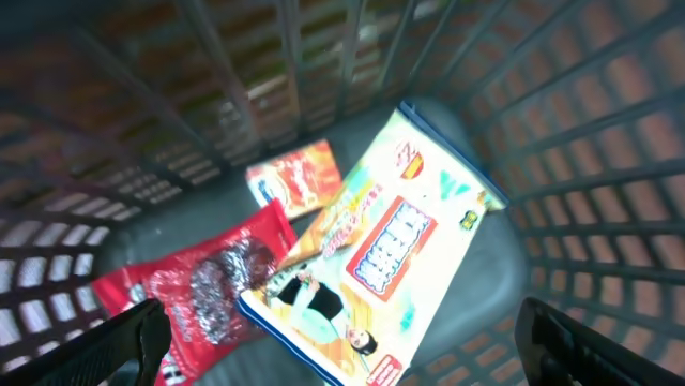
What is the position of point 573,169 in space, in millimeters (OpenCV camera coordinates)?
(162, -17, 243)

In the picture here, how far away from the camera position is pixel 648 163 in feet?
0.635

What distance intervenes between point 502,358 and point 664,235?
143 mm

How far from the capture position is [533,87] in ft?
0.787

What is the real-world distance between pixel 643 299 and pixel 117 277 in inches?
15.12

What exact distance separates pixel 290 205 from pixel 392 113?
13.2 cm

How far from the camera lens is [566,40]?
0.202 metres

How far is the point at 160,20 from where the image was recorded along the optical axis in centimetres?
12.1

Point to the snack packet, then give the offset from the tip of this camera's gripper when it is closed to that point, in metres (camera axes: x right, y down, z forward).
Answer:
(375, 257), offset (0.027, 0.018, 0.187)

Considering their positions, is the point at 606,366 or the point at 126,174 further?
the point at 126,174

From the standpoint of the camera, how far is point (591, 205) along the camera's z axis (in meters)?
0.240

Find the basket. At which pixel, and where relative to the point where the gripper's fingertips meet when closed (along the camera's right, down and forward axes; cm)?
(582, 161), offset (16.3, -5.6, 13.7)

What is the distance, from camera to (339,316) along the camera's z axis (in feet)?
0.882

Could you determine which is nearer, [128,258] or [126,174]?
[126,174]

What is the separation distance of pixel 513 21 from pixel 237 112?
18.2 centimetres

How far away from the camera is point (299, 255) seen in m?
0.279

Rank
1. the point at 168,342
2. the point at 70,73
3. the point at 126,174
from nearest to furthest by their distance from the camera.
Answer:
the point at 168,342
the point at 70,73
the point at 126,174

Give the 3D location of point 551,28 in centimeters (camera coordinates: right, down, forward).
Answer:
(12.5, -10.0, 20.7)

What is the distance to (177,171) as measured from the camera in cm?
25.3
